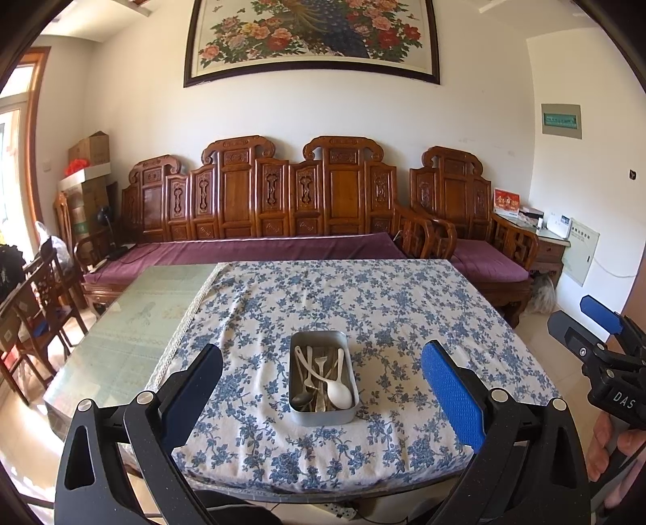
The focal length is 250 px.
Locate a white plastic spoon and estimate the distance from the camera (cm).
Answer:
[338, 388], 43.3 cm

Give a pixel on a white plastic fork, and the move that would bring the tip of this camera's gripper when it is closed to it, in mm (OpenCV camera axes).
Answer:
[321,366], offset (-2, 156, 367)

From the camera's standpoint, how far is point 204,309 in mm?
695

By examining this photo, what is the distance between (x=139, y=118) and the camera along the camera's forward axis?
4.108 ft

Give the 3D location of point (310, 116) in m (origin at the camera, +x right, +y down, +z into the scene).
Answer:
(-0.078, -1.031, 1.387)

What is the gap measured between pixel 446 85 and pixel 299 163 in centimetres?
126.0

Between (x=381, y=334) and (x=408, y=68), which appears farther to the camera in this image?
(x=408, y=68)

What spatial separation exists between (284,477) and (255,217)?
149.2 cm

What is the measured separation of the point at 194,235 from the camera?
5.163 ft

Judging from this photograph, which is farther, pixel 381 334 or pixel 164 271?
pixel 164 271

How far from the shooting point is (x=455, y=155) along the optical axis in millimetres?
1447

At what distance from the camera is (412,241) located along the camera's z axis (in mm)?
1258

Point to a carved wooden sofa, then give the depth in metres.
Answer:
(283,202), 1.545 metres

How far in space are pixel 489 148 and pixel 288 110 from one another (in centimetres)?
153.7

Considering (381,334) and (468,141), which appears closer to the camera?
(381,334)

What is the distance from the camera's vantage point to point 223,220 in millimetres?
1560

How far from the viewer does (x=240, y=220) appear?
1564 millimetres

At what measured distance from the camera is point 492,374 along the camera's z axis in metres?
0.460

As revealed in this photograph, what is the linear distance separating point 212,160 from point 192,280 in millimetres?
1038

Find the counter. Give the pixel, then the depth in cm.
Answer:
(133,323), 60.6 cm

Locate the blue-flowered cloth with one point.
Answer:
(363, 299)

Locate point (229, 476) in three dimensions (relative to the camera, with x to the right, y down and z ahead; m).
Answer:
(-0.152, 0.329, 0.285)
